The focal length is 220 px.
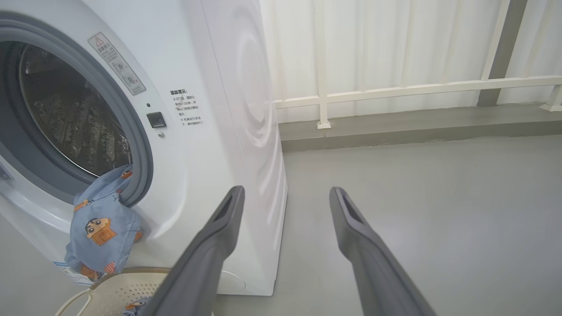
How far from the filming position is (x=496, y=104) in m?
1.138

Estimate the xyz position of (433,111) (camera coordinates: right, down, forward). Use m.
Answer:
(0.876, -0.364, 1.202)

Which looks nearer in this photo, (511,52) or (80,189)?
(80,189)

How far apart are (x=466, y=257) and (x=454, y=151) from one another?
0.600 metres

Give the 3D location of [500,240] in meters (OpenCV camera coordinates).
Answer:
(0.605, 0.179, 0.560)

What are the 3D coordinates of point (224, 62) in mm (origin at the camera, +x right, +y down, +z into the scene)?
(-80, -163, 310)

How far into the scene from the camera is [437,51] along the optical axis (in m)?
0.990

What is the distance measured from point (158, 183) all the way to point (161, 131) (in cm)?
10.4

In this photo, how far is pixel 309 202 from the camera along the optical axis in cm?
81.7

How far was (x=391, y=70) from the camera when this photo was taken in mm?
1071

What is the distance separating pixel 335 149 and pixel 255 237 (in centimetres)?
83.5

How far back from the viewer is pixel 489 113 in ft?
3.529

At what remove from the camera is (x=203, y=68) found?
25.3 centimetres

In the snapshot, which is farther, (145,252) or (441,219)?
(441,219)

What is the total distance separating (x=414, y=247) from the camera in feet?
1.932

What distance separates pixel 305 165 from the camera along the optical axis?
3.428 feet

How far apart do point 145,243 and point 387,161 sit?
951 mm

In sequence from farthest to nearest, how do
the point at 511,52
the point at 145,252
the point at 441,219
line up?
the point at 511,52
the point at 441,219
the point at 145,252

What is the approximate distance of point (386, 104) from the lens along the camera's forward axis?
4.082 ft

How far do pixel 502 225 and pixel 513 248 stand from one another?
84 mm

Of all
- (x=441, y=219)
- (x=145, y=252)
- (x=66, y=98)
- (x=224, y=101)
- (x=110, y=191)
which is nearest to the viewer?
(x=224, y=101)

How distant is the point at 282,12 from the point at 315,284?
1130mm

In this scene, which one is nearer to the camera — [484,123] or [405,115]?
[484,123]
